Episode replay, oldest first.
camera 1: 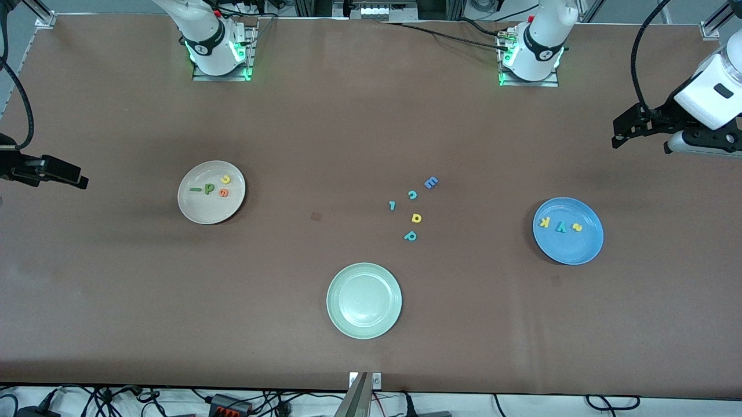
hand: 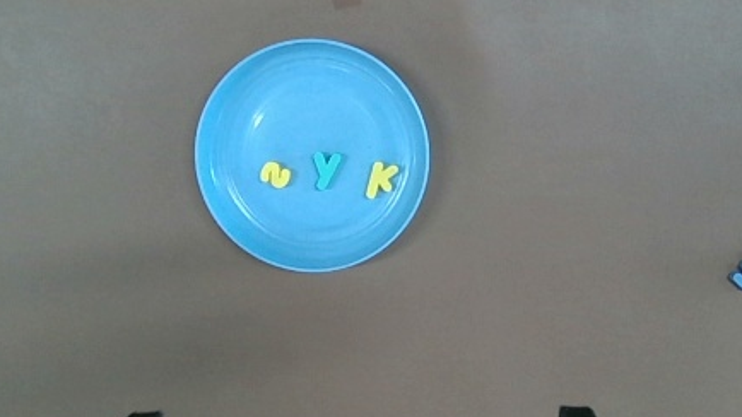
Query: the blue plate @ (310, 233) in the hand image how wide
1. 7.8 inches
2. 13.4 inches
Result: 1.
